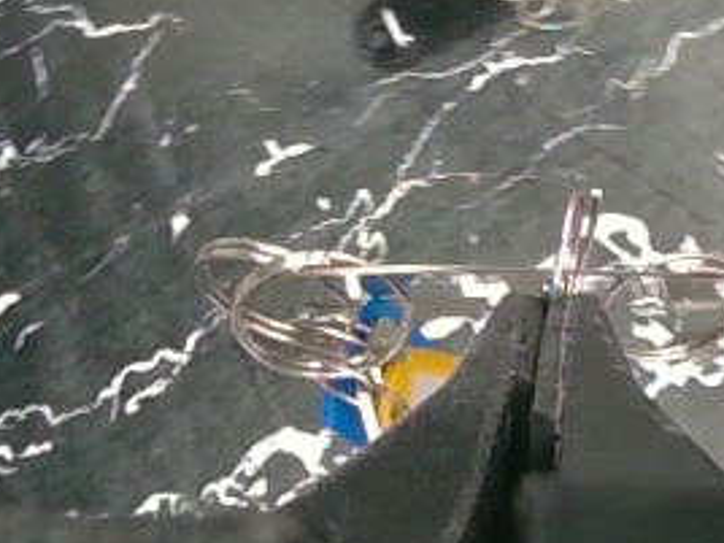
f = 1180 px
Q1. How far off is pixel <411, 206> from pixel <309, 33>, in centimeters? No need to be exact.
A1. 6 centimeters

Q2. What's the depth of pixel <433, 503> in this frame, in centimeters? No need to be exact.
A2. 8 centimeters

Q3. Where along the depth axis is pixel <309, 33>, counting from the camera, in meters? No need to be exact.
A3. 0.35 meters

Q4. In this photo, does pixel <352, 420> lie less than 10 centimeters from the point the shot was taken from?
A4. no

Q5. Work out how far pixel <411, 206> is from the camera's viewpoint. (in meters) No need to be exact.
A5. 0.33 meters

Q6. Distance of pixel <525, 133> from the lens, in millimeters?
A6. 320 millimeters

